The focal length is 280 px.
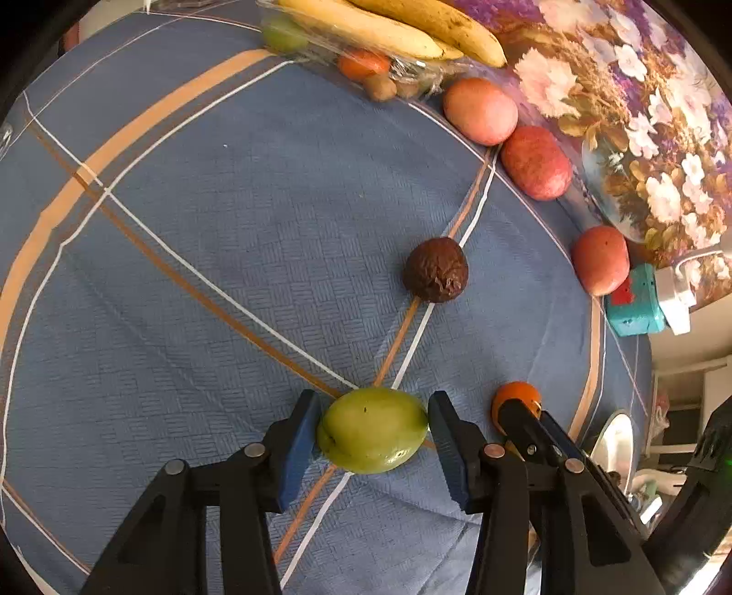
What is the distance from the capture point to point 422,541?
0.422 feet

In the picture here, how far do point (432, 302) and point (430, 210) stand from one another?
63mm

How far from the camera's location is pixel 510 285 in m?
0.18

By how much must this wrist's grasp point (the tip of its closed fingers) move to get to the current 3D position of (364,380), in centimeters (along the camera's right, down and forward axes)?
(-0.3, -0.7, 0.2)

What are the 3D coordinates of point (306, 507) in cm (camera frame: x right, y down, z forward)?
(-3.1, 8.9, 11.0)

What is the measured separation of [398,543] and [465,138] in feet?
1.01

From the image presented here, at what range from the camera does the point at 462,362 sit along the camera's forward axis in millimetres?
158

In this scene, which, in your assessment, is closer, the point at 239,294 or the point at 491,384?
the point at 239,294

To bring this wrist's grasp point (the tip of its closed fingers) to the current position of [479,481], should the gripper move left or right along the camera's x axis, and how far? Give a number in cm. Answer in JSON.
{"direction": "right", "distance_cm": 3.1}

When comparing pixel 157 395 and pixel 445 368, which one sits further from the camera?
pixel 445 368

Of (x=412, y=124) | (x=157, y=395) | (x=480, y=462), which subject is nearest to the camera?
(x=480, y=462)

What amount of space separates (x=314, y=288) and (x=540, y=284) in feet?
0.59

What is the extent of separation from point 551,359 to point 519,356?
0.144ft

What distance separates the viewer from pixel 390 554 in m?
0.12

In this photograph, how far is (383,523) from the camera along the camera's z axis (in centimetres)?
12.2

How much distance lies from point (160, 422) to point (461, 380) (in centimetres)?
15.9

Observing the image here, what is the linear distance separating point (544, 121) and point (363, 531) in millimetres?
382

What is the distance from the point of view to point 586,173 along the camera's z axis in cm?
21.6

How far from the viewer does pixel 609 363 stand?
246 mm

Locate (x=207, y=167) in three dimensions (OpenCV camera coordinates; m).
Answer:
(-0.088, -0.083, 0.116)

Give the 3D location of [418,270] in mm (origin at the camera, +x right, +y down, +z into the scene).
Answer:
(24, -25, 134)

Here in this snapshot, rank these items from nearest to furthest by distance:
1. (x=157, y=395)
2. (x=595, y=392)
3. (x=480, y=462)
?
(x=480, y=462), (x=157, y=395), (x=595, y=392)

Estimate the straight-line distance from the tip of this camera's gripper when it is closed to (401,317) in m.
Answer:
0.04

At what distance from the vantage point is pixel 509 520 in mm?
47

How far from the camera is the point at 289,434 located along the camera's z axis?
0.280 ft

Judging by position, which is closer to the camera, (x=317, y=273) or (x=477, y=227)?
(x=317, y=273)

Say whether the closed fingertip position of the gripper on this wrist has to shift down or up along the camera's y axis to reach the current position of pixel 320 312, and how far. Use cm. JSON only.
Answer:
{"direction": "up", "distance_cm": 3.9}
